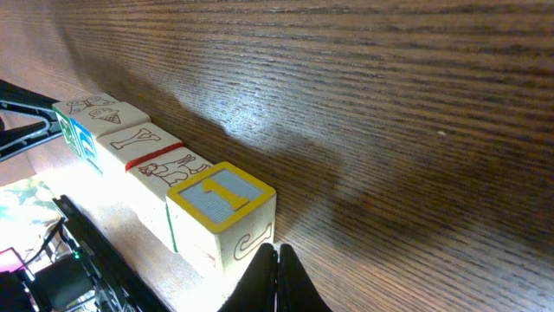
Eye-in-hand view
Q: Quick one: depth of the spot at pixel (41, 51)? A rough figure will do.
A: I'd estimate 26 centimetres.
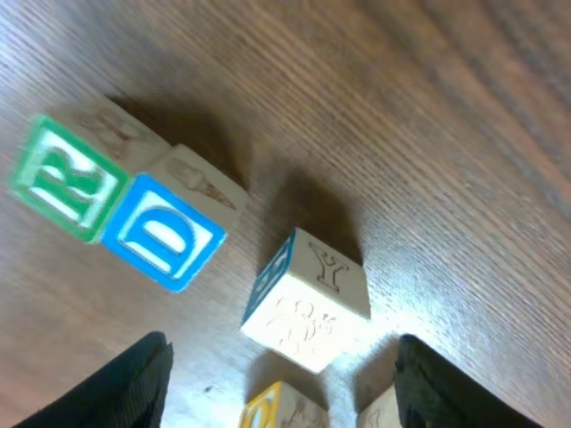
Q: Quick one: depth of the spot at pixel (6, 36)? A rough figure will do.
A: I'd estimate 12 centimetres.
